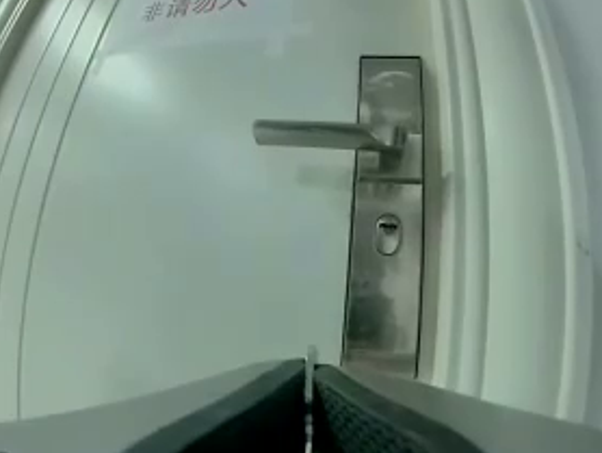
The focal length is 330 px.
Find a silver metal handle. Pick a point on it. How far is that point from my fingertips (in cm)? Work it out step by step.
Where the fingertips would meet: at (304, 354), depth ≈ 10.7 cm
Silver metal handle: at (273, 135), depth ≈ 28.3 cm
Forward = object depth - fingertip depth = 28.3 - 10.7 = 17.6 cm
Right of the fingertips ≈ -3.8 cm
Down from the fingertips ≈ -11.1 cm
Straight-line distance = √(forward² + right² + down²) = √(17.6² + (-3.8)² + (-11.1)²) = 21.2 cm
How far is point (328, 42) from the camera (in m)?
0.385
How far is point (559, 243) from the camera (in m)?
0.237
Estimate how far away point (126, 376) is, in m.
0.308
